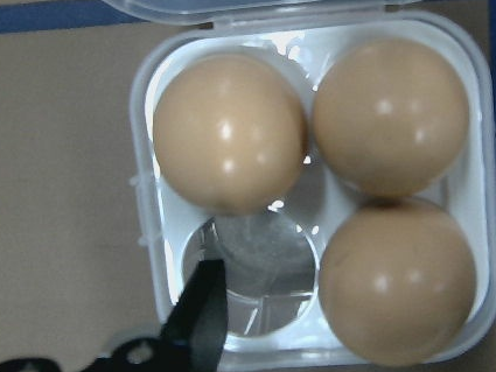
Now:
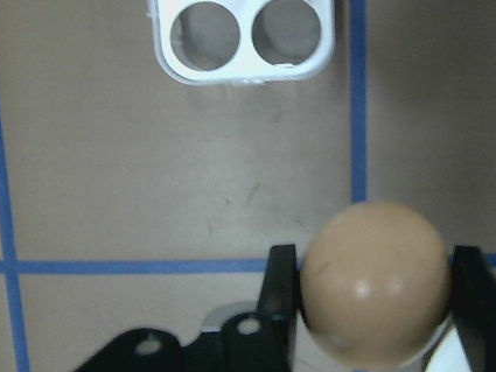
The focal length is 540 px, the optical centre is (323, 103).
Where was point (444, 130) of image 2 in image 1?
out of view
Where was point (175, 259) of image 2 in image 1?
out of view
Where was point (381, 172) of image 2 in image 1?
out of view
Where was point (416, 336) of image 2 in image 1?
moved
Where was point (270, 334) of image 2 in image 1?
on the gripper
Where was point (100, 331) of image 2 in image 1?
out of view
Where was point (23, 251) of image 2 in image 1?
out of view
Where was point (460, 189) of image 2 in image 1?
out of view
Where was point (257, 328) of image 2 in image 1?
on the gripper
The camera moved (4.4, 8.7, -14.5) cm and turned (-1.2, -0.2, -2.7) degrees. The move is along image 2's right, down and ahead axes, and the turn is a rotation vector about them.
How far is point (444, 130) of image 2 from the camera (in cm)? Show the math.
In image 1: out of view, so can't triangulate
Estimated depth ≈ 34.5 cm
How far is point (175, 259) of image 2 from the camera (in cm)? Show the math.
In image 1: out of view, so can't triangulate
Estimated depth ≈ 36.8 cm
